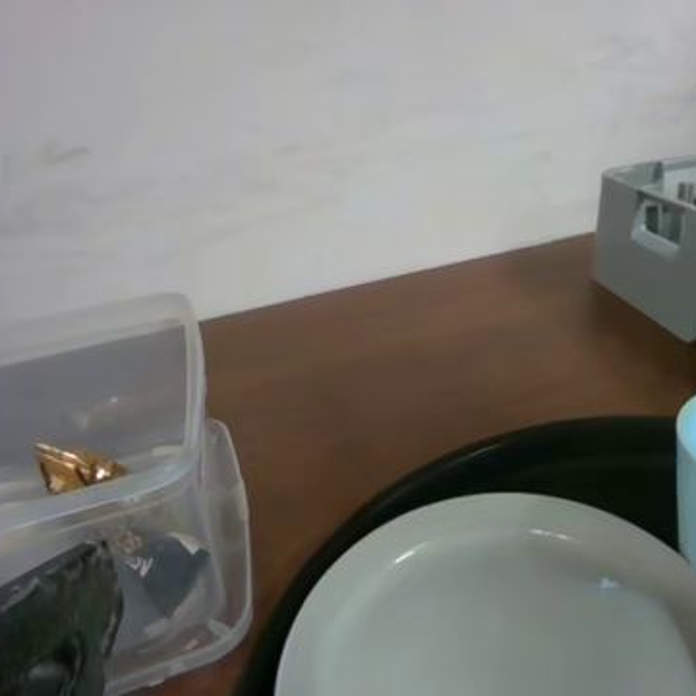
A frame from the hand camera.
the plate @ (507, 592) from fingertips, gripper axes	1.5 in right / 6.4 in down / 5.8 in forward
